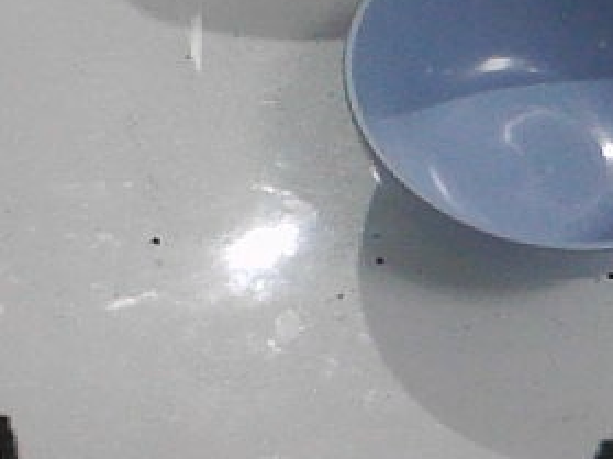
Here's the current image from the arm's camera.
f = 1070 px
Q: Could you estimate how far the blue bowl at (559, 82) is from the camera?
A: Approximately 15.8 inches.
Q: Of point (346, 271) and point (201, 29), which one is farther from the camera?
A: Point (201, 29).
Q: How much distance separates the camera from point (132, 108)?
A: Approximately 16.0 inches.
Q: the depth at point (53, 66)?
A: Approximately 16.5 inches.
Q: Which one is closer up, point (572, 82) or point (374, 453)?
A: Point (374, 453).
